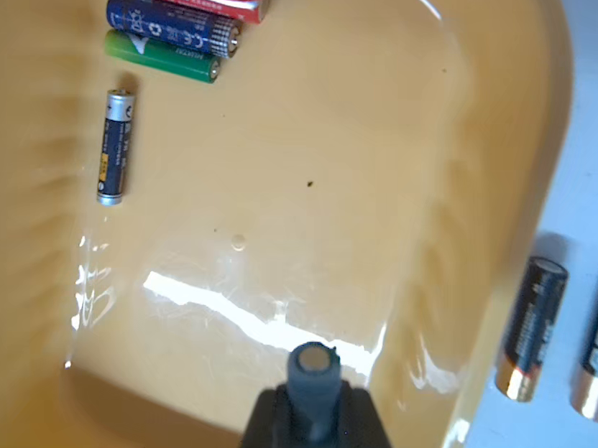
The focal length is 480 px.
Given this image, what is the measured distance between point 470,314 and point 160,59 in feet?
0.422

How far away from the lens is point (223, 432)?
0.228 metres

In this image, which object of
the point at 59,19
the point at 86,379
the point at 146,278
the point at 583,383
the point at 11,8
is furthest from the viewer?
the point at 86,379

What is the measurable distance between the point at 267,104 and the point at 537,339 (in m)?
0.126

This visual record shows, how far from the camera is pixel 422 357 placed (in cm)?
17.6

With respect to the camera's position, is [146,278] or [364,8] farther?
[146,278]

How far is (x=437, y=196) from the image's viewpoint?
17.9 centimetres

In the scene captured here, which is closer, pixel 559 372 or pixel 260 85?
pixel 260 85

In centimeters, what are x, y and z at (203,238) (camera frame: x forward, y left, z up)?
(20.1, 3.9, -0.4)

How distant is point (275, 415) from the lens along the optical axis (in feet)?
0.296

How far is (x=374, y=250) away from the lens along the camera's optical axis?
0.190 meters

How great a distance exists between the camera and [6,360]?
0.199 metres

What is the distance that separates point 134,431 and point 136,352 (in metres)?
0.036

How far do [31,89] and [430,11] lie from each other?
0.462ft

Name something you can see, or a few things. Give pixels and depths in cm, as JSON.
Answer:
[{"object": "grey-blue battery", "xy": [315, 366], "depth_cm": 9.3}]

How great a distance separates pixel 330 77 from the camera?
0.172 meters

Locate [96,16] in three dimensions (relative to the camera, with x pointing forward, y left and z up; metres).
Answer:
(0.175, 0.077, 0.074)

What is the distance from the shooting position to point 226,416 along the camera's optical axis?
22.5 cm
